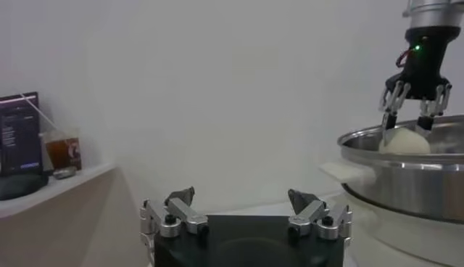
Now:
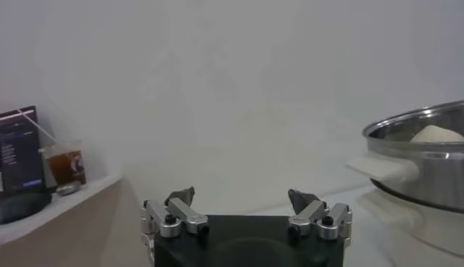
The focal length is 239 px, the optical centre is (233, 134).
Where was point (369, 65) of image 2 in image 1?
[358, 77]
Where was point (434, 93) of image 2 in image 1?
[417, 109]
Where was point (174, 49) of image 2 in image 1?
[174, 48]
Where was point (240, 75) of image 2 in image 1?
[235, 77]
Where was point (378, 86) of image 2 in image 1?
[366, 98]
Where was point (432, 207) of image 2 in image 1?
[387, 209]
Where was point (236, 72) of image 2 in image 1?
[232, 75]
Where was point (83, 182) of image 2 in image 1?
[79, 168]
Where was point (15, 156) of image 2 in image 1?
[15, 138]
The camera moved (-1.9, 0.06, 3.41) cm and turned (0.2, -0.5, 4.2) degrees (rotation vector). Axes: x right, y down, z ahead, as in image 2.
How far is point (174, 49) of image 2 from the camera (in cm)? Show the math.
Match in image 1: (174, 48)
Lens distortion: small
Corrected for the turn = (174, 48) rotated by (-0.2, 0.5, -4.2) degrees = (170, 54)
Parallax in y = 54 − 49 = 5 px, too small to triangulate
Depth by eye ≈ 66.7 cm
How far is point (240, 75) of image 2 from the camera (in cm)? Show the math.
Match in image 1: (235, 77)
Lens distortion: small
Corrected for the turn = (235, 77) rotated by (-0.2, 0.5, -4.2) degrees = (233, 78)
Parallax in x = 233 − 240 = -7 px, too small to triangulate
Depth by eye ≈ 67.0 cm
